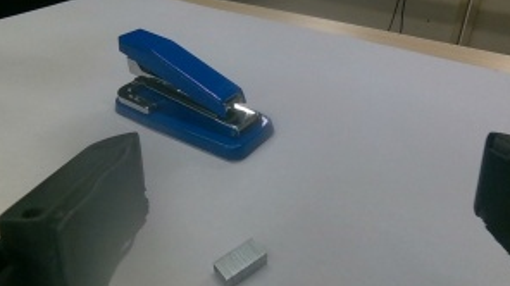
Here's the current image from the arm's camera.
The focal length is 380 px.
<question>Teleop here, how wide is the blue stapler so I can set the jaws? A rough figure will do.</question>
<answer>Approximately 2 in.</answer>
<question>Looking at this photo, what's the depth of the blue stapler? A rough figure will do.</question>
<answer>Approximately 11 in.</answer>
